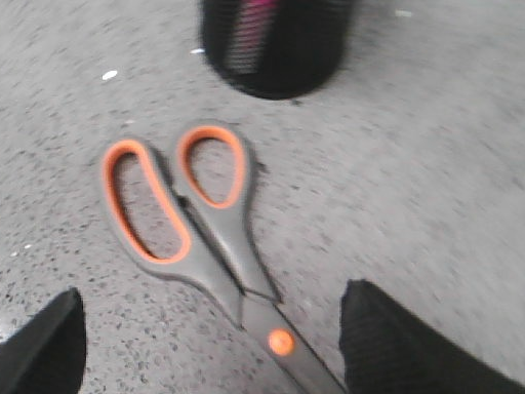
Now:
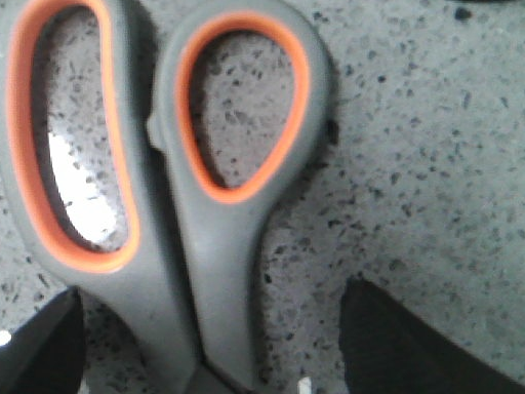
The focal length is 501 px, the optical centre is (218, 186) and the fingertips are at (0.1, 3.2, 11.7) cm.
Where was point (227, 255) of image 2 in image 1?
[234, 235]
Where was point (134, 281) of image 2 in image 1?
[193, 260]
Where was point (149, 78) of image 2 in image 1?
[167, 172]
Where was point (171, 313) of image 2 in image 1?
[217, 270]
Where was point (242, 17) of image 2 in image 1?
[201, 131]
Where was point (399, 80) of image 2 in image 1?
[280, 136]
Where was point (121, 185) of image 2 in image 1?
[172, 218]
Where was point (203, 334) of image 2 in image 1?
[238, 277]
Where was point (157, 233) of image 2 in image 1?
[196, 234]
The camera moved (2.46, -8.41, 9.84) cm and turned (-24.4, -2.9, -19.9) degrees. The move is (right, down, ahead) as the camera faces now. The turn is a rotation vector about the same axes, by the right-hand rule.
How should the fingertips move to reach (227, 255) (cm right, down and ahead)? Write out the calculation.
Match in image 1: (234, 235)
Lens distortion: small
Corrected for the turn = (234, 235) rotated by (24.4, 2.9, 19.9) degrees = (281, 27)
Shift in y = 27 − 255 = -228 px
Pixels from centre = 27 − 186 = -159 px
Depth = (focal length × move down − pixels from centre × move ahead) ÷ shift = (501 × (-8.41) − (-159) × 9.84) ÷ (-228) = (-4213.41 − (-1564.56)) ÷ (-228) = -2648.85 ÷ (-228) = 11.6 cm
Right of the camera = (x − centre x) × depth ÷ focal length = (227 − 218) × 11.6 ÷ 501 = 0.2 cm
Down from the camera = (y − centre y) × depth ÷ focal length = (255 − 186) × 11.6 ÷ 501 = 1.6 cm
Offset = (right, down, depth) − fingertips = (0.2, 1.6, 11.6) − (0.1, 3.2, 11.7) = (0.1, -1.6, -0.1) cm
If I closed now, would that point be between the fingertips? maybe
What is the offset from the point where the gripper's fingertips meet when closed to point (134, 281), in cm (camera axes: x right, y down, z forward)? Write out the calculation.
Match in image 1: (193, 260)
Lens distortion: small
Corrected for the turn = (193, 260) rotated by (24.4, 2.9, 19.9) degrees = (231, 38)
Shift in y = 38 − 281 = -243 px
Pixels from centre = 38 − 186 = -148 px
Depth = (focal length × move down − pixels from centre × move ahead) ÷ shift = (501 × (-8.41) − (-148) × 9.84) ÷ (-243) = (-4213.41 − (-1456.32)) ÷ (-243) = -2757.09 ÷ (-243) = 11.3 cm
Right of the camera = (x − centre x) × depth ÷ focal length = (134 − 218) × 11.3 ÷ 501 = -1.9 cm
Down from the camera = (y − centre y) × depth ÷ focal length = (281 − 186) × 11.3 ÷ 501 = 2.1 cm
Offset = (right, down, depth) − fingertips = (-1.9, 2.1, 11.3) − (0.1, 3.2, 11.7) = (-2.0, -1.1, -0.4) cm
If I closed now, would that point be between the fingertips? maybe
